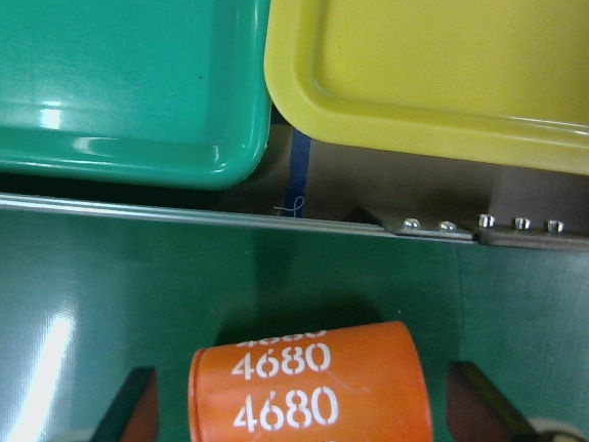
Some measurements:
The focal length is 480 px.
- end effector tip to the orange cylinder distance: 19 mm
